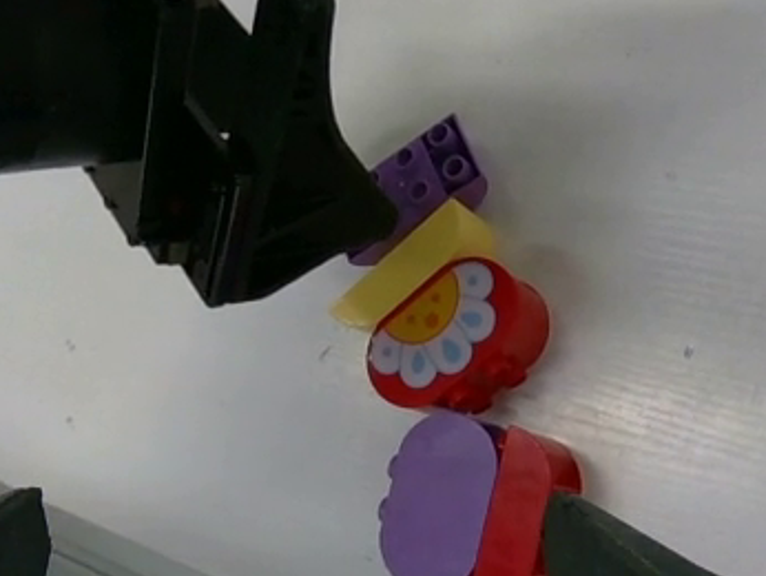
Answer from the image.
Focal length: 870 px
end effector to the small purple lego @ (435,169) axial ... 20.0 centimetres
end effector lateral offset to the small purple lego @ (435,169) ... 4.6 centimetres to the right
